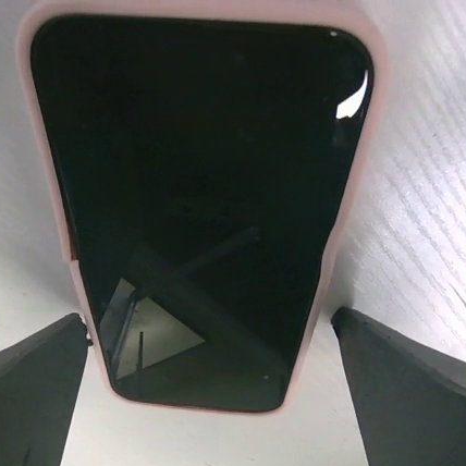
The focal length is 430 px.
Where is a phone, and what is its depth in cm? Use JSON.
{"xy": [204, 131], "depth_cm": 9.7}
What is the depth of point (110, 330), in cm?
14.6
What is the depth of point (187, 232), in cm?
11.6
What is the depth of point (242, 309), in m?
0.13
